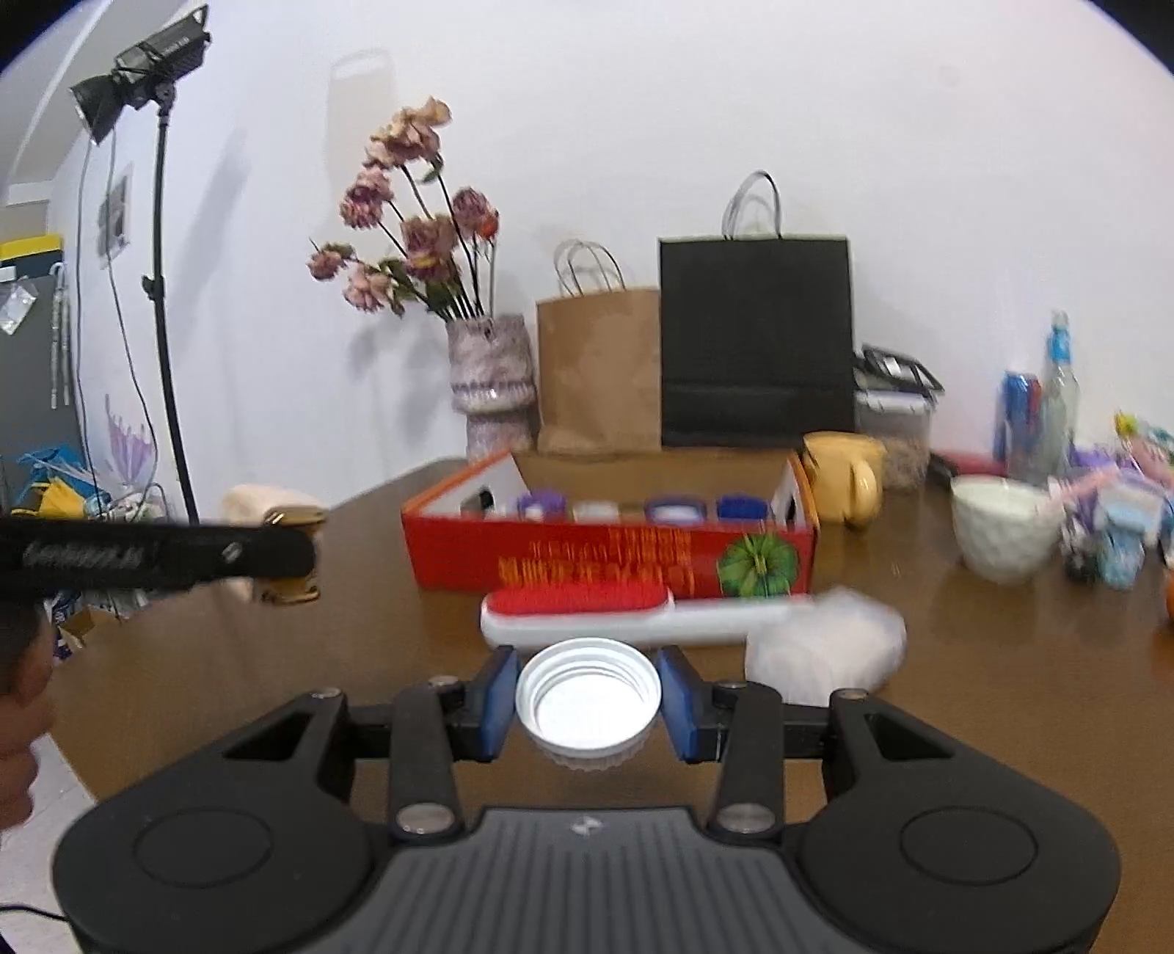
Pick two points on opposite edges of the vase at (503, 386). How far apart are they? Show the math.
Physical span ≈ 12.6 cm
Edge pixels: (452, 391), (534, 383)
Span in the image = √((534 − 452)² + (391 − 383)²) = 82 px
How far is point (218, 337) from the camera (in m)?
1.14
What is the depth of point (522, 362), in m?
0.79
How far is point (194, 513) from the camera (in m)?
0.86
